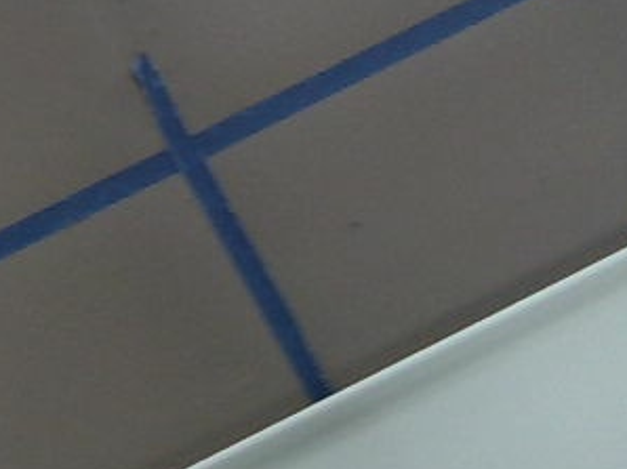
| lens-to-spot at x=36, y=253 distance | 336mm |
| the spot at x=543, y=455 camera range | 340mm |
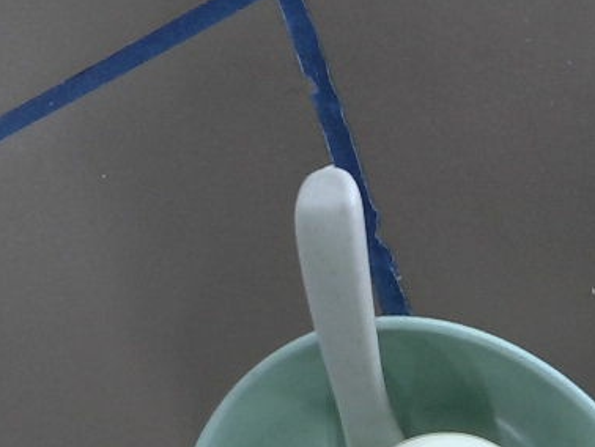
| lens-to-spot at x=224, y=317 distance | 273mm |
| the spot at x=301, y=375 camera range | 208mm |
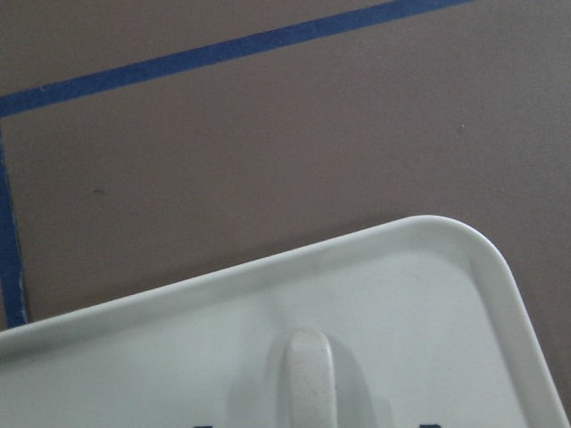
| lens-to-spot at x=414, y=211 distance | 181mm |
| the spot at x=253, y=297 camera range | 169mm |
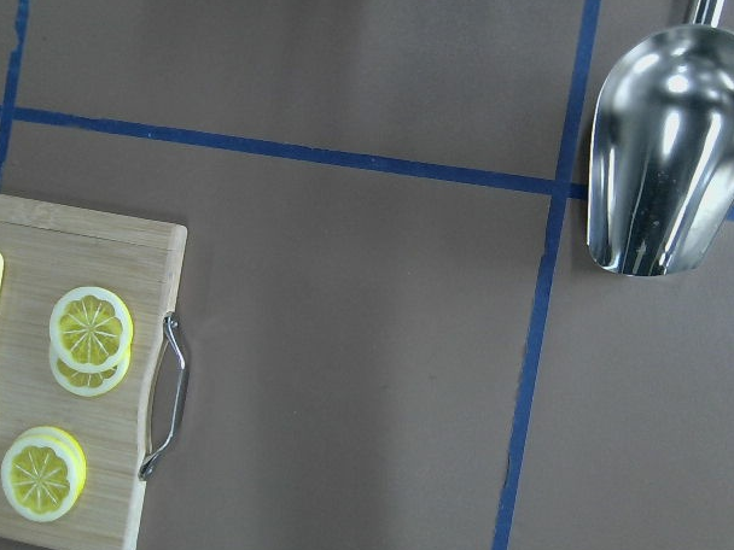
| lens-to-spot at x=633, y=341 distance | 368mm |
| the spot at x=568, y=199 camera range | 371mm |
